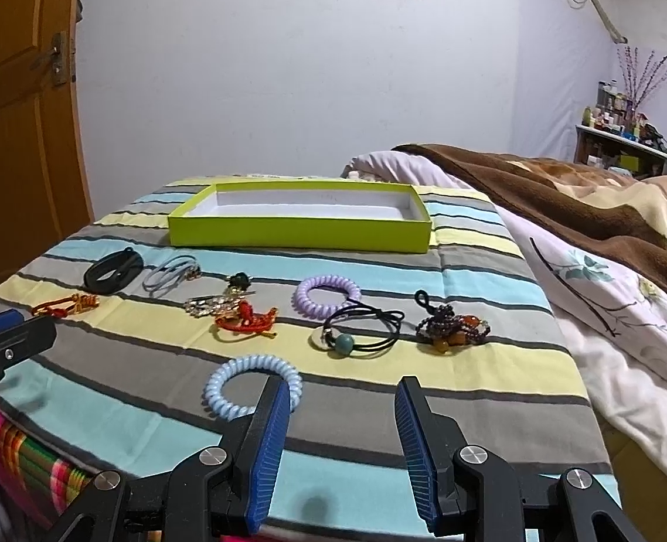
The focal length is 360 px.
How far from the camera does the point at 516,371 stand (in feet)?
0.672

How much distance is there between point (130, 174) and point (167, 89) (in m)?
0.383

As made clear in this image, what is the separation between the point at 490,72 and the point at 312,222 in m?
1.789

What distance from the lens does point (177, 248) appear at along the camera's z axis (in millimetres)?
374

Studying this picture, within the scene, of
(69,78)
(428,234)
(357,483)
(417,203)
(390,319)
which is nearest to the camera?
(357,483)

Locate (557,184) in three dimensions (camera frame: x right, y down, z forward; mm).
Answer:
(539, -220, 738)

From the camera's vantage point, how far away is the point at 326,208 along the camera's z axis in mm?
478

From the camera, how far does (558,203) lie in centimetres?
64.5

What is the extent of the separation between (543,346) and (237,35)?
148.5 cm

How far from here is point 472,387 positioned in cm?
19.6

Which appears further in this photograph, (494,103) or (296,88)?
(494,103)

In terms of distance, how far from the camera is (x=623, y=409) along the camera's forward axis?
309 mm

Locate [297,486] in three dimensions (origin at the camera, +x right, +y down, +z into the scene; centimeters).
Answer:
(-1.7, 9.6, 14.0)

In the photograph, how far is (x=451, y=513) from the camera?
0.060 m

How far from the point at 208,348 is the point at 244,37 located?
55.58 inches

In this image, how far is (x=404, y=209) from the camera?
1.573 feet

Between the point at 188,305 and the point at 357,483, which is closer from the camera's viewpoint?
the point at 357,483

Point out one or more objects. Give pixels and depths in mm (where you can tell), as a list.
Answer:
- green bead (344, 346): 225 mm
- beaded bracelet (451, 331)
- black band (112, 270)
- brown blanket (665, 255)
- purple coil tie (328, 296)
- red knotted bracelet (67, 306)
